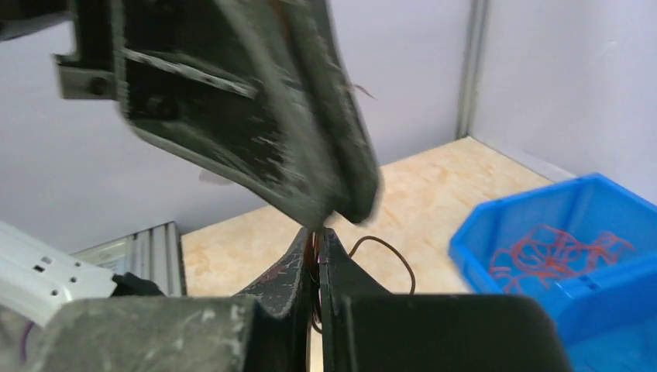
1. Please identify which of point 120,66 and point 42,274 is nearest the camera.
Point 120,66
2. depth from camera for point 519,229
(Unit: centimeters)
Around 50.3cm
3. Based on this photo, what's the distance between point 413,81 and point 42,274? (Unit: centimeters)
Around 70.8cm
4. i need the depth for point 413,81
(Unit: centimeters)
Around 74.6cm
